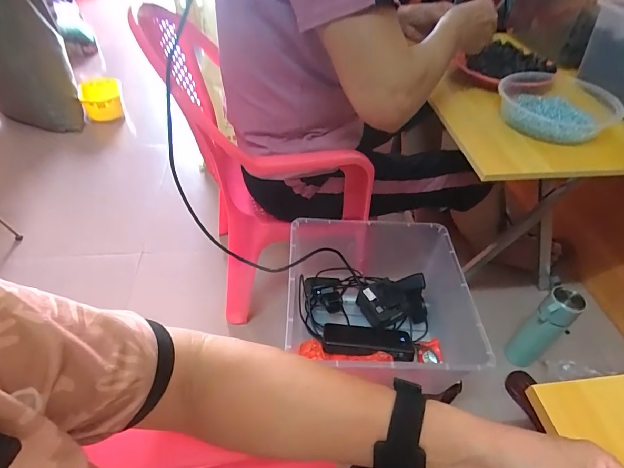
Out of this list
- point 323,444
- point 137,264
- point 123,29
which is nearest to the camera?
point 323,444

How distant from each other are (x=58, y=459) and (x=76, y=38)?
2237 mm

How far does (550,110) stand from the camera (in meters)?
0.651

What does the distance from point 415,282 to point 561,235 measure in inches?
25.20

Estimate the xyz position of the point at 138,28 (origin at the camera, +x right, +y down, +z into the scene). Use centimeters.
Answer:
(-23.4, -27.6, 50.6)

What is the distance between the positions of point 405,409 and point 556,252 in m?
1.037

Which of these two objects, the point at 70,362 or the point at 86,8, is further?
the point at 86,8

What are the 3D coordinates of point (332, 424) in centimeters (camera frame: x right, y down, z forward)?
(1.5, 13.6, 26.2)

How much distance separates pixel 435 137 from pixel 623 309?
0.725m

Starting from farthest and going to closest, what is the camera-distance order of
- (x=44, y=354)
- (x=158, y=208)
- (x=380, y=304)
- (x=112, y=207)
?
(x=112, y=207), (x=158, y=208), (x=380, y=304), (x=44, y=354)

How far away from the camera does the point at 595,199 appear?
98.9 cm

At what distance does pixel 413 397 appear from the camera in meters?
0.273

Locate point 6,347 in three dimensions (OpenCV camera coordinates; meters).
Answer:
(-0.160, 0.059, 0.193)

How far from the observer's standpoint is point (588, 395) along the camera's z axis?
0.351 m

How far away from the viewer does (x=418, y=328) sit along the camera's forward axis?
28.77 inches

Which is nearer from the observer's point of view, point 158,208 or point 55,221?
point 158,208

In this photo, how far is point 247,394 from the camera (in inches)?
10.81

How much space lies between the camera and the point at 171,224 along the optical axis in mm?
1414

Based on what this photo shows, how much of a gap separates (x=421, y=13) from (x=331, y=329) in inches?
28.07

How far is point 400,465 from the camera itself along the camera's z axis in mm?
267

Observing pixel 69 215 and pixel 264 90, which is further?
pixel 69 215

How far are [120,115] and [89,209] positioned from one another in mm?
446

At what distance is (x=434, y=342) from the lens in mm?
683
